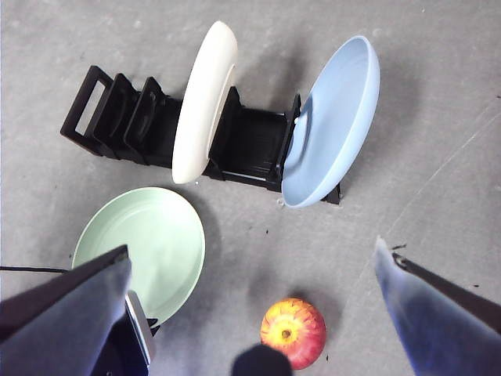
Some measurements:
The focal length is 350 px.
> Along the tool's pointing axis, how far past the tip is the green plate at x=142, y=244 (millimetres)?
330mm.
> Along the tool's pointing axis, how far past the tip is the cream-white plate at x=205, y=97 (millimetres)?
234mm.
> Along the tool's pointing axis, how far past the tip is the apple (millimetres)?
174mm.
> What side-to-side motion aligns the claw with the apple (millimetres)?
39mm right.
> To get the tool pointing straight at the cream-white plate at x=205, y=97, which way do I go and by how much (millimetres)?
49mm left / 30mm up.
> What is the lateral distance, with direction, from the gripper tips to the green plate at x=142, y=244 (millimetres)?
164mm left.
